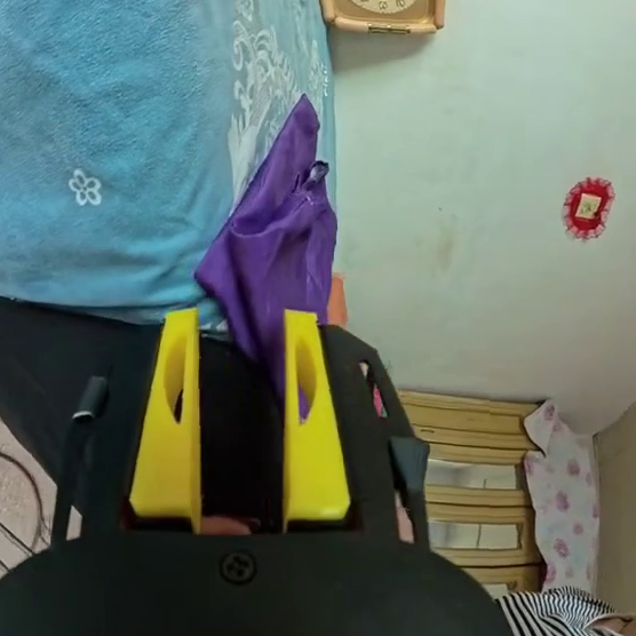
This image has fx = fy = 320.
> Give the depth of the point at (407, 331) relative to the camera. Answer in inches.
73 inches.
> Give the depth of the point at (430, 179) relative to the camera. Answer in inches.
47 inches.
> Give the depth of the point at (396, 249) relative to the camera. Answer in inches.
58 inches.
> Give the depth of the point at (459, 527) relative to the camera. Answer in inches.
68 inches.
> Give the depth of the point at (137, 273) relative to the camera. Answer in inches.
8 inches.
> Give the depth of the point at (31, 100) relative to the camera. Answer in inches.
4 inches.
